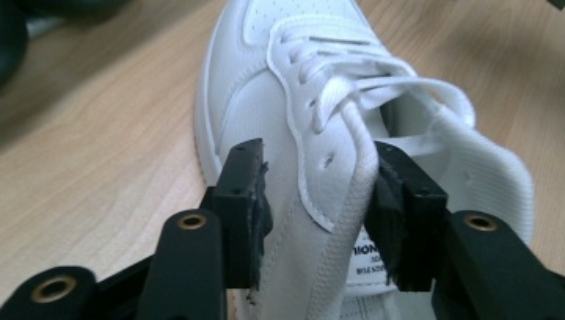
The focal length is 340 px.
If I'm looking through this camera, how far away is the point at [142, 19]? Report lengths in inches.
8.8in or so.
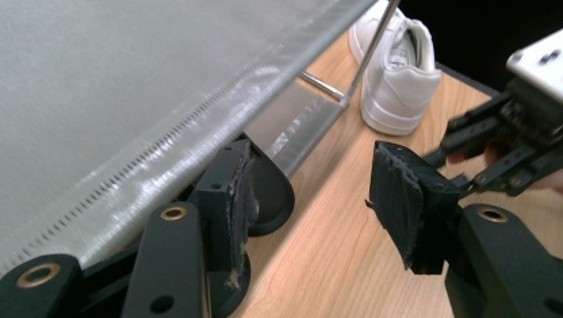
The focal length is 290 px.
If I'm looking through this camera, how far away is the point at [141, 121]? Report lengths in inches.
5.7in or so.
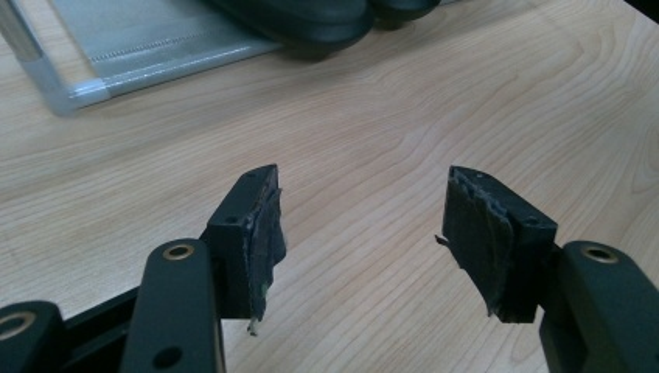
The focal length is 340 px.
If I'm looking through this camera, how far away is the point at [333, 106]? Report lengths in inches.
8.8in or so.
